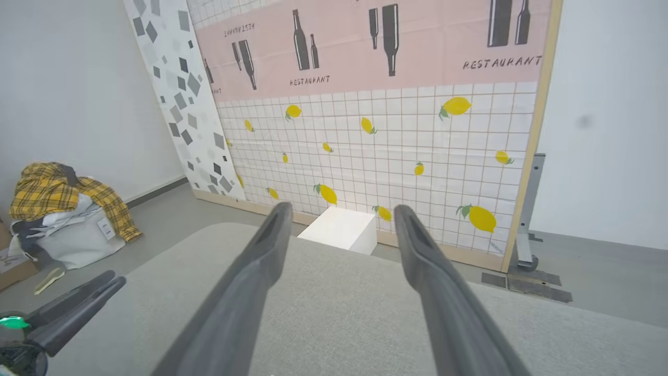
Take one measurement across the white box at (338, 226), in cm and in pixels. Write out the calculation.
True size ≈ 25.0 cm
Opposite edges: (313, 221), (376, 235)
Apparent size = √((376 - 313)² + (235 - 221)²) = 65 px
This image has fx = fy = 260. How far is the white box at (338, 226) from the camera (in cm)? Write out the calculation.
Distance from the camera = focal length · true size / apparent size = 260 · 25.0 / 65 = 100.0 cm
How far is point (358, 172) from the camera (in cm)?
97.5
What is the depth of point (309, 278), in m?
0.455
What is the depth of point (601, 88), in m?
0.673
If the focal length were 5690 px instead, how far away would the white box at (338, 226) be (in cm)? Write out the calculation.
Distance from the camera = focal length · true size / apparent size = 5690 · 25.0 / 65 = 2188.5 cm
